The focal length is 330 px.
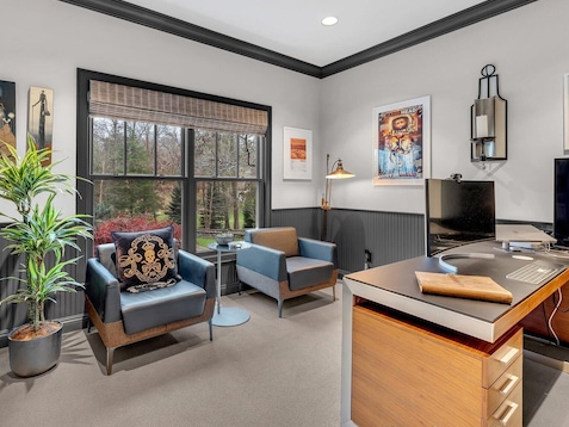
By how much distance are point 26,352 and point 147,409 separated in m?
0.94

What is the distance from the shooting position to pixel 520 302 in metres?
1.41

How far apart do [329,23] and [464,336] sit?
10.6 feet

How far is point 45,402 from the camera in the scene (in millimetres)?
1872

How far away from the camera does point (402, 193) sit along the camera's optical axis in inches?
157

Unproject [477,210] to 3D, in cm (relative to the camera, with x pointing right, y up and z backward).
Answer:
(130, 3, -236)

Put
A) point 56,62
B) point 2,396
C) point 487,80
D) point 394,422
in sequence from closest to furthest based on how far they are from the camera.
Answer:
1. point 394,422
2. point 2,396
3. point 56,62
4. point 487,80

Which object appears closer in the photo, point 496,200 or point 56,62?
point 56,62

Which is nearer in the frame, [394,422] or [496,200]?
[394,422]

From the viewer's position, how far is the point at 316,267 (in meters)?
3.50

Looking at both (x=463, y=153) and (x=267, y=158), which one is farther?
(x=267, y=158)

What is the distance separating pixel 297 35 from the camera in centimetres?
369

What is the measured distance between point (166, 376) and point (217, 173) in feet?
7.47

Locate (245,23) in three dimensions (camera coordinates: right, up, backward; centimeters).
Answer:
(-43, 200, -337)

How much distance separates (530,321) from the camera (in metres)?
2.97

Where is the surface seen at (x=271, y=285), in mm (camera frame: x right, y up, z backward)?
(-148, -721, -3325)

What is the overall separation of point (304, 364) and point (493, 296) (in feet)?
4.84

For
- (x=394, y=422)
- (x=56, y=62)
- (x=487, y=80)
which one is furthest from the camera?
(x=487, y=80)

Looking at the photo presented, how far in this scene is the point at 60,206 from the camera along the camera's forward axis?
2696mm

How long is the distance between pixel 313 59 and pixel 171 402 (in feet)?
13.7

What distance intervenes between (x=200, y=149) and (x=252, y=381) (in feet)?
8.07

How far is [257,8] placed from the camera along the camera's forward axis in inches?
122

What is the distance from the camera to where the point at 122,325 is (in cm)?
221
